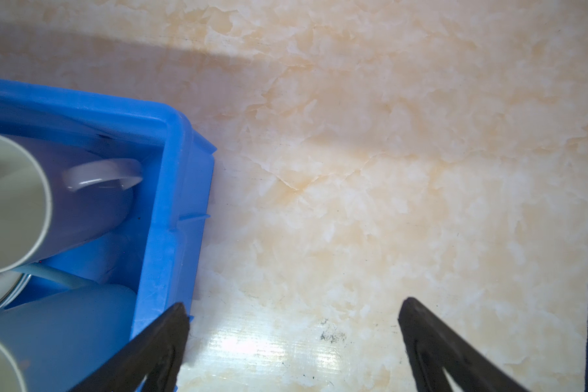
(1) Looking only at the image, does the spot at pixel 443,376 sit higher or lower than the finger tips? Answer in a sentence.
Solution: In the image, the spot at pixel 443,376 appears lower than the finger tips.
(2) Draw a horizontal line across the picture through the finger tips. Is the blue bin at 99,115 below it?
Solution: No.
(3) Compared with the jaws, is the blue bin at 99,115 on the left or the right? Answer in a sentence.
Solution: Horizontally, the blue bin at 99,115 is offset from the gripper to the left.
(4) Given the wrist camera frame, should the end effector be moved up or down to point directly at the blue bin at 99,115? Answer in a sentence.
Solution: In the gripper's camera frame, the direction toward the blue bin at 99,115 is up.
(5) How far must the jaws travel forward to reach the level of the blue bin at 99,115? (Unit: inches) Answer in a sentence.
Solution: The blue bin at 99,115 lies ahead of the gripper tips, along the gripper axis, by 4.0 inches.
